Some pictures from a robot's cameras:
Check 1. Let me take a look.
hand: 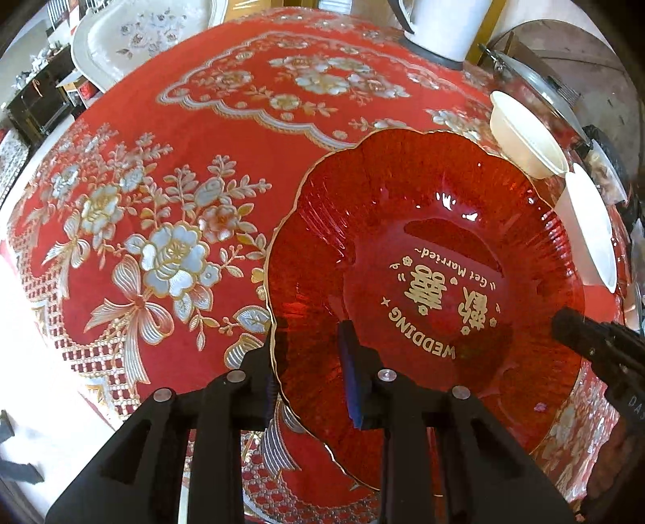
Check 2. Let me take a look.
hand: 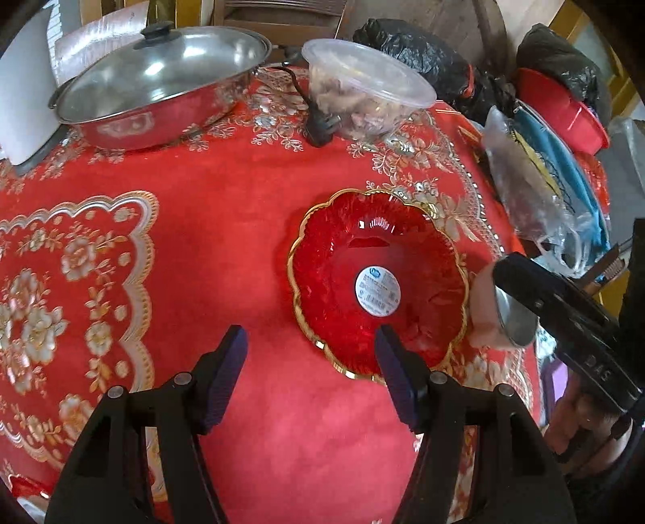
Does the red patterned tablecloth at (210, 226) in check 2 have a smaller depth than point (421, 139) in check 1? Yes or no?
No.
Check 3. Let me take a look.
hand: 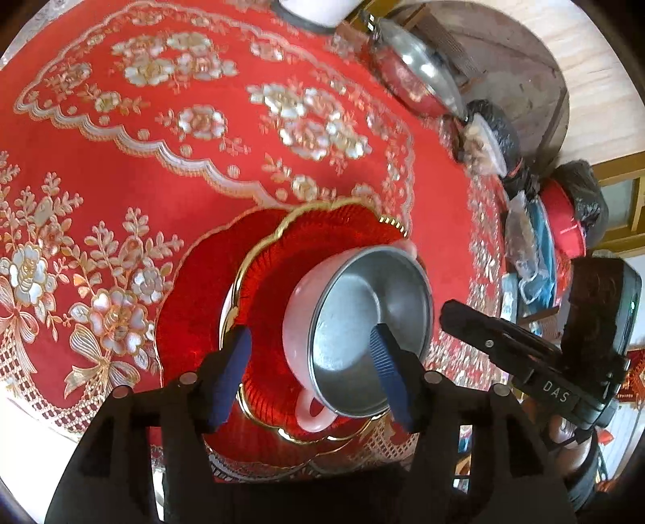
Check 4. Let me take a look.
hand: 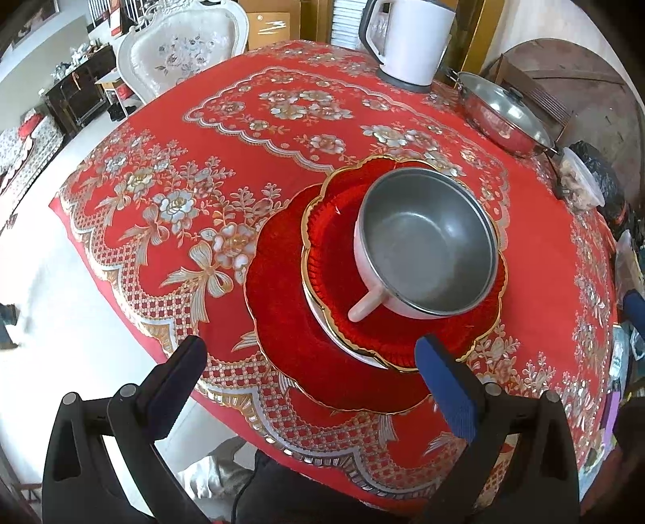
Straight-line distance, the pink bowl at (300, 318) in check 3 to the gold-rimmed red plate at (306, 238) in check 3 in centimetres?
5.0 cm.
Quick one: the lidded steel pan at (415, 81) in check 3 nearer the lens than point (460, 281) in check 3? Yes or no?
Yes.
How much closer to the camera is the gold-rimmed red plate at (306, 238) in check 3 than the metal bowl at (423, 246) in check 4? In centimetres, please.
2.7 cm.
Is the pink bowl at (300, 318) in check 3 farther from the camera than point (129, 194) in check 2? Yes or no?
No.
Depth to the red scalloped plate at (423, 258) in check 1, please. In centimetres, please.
14.8 cm.
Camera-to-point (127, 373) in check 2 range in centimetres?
13.7 cm.
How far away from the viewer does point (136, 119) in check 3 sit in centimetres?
16.1 cm.
